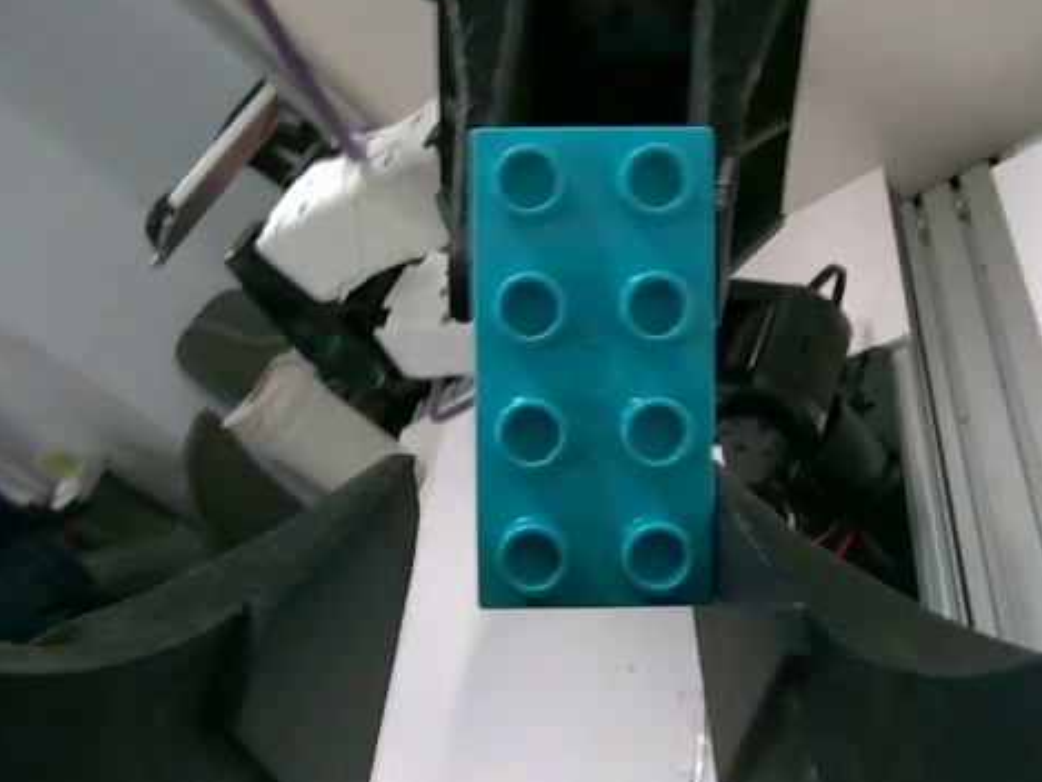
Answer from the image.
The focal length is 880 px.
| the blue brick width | 3 cm |
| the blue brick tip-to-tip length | 6 cm |
